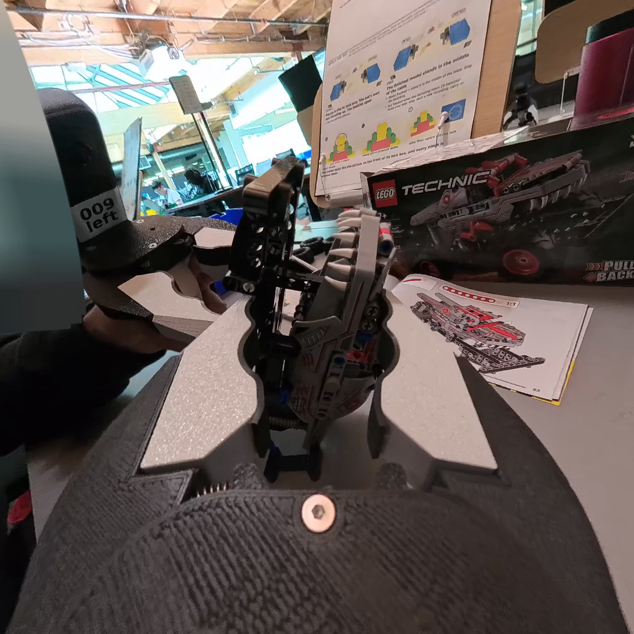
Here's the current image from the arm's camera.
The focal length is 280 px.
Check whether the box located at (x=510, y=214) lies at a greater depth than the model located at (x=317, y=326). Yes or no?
yes
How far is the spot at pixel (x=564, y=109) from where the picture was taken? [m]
roughly 1.206 meters
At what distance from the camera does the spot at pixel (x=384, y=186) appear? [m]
roughly 0.338 meters
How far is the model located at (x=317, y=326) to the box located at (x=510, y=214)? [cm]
roughly 26.7 centimeters
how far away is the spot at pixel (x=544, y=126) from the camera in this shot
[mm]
roughly 285 millimeters
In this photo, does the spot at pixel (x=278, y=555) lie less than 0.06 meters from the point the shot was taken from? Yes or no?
yes
